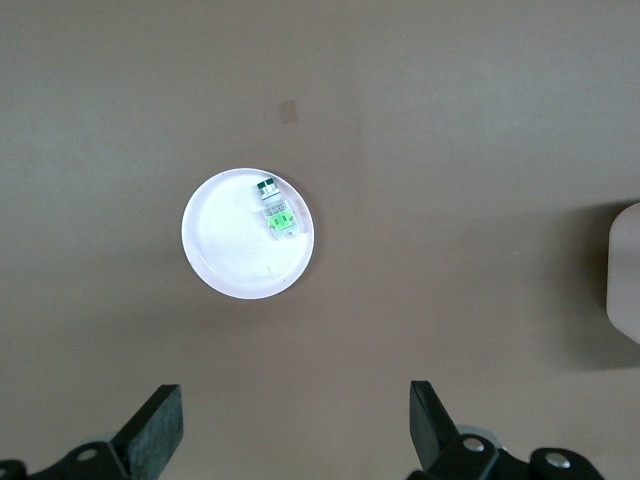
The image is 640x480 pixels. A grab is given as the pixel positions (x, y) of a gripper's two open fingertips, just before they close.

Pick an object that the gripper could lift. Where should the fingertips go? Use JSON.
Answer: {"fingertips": [[263, 225], [315, 207]]}

